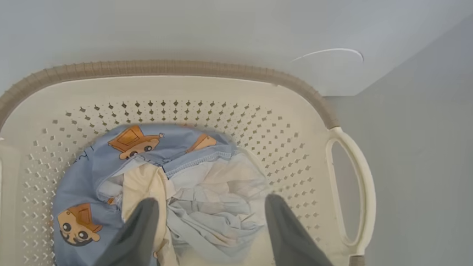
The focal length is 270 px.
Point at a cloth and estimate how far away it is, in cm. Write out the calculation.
Pixel: (216, 189)
Endpoints: (218, 159), (218, 261)
Apparent span = 261 - 159 = 102 px
True span ≈ 12.0 cm
Depth = focal length * true span / apparent span = 270 * 12.0 / 102 = 31.8 cm
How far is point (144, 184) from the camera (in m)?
0.29
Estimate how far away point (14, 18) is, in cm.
17.5
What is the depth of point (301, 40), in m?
0.25
